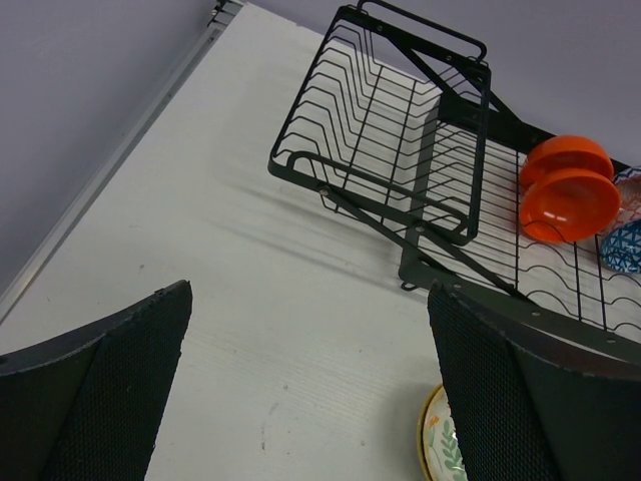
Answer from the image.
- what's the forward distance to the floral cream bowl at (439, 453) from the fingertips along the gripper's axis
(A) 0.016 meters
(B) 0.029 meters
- (A)
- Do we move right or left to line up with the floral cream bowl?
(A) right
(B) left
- (A)
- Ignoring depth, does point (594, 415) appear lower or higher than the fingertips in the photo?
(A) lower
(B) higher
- (A)
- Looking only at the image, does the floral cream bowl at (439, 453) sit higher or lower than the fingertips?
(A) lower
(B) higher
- (A)
